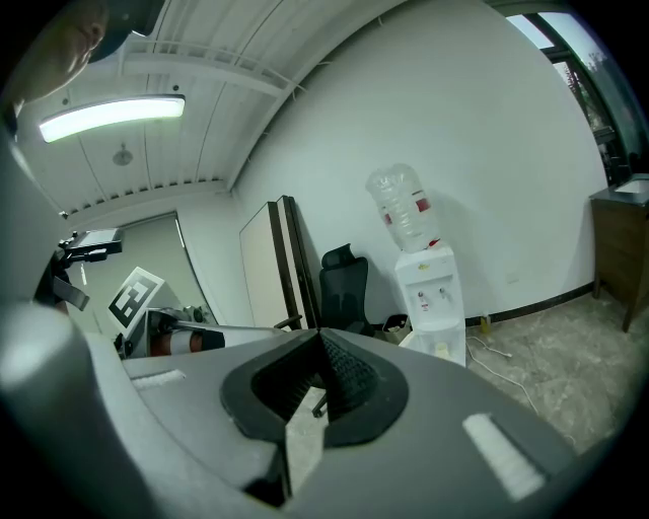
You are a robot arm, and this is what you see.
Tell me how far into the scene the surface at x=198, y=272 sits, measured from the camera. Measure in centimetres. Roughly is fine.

190 cm

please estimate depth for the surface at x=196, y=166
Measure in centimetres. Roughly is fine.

166 cm

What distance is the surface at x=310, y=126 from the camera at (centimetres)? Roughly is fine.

122 cm

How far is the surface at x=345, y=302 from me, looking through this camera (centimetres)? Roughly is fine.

111 cm

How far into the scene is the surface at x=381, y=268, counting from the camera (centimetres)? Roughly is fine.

125 cm

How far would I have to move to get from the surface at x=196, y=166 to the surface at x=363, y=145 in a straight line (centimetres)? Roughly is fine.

232 cm

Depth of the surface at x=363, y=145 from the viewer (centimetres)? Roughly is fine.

102 cm

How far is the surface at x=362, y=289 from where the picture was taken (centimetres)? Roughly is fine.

104 cm

